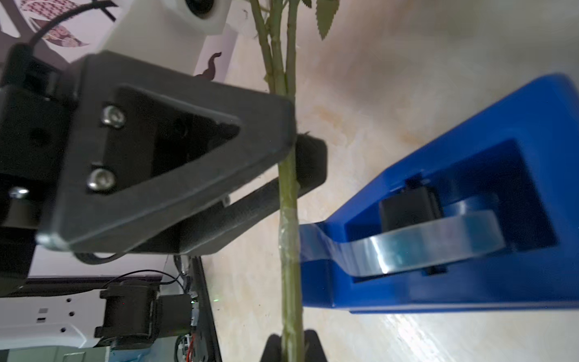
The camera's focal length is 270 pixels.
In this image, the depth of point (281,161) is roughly 3.5 in.
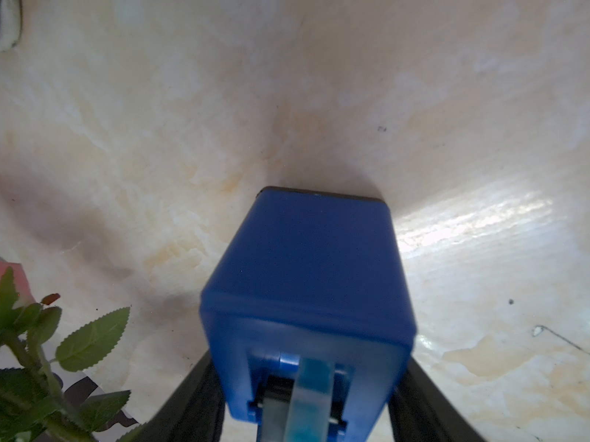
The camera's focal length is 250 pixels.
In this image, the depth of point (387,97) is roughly 3.8 in.
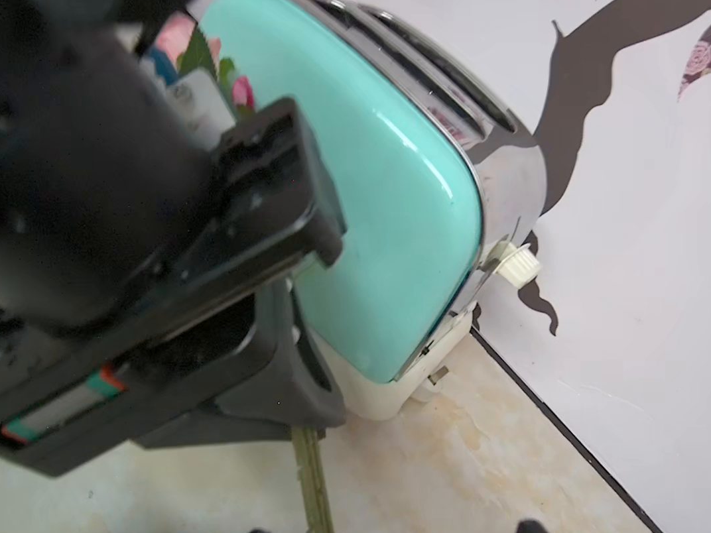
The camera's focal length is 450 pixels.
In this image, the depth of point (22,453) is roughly 4.5 in.
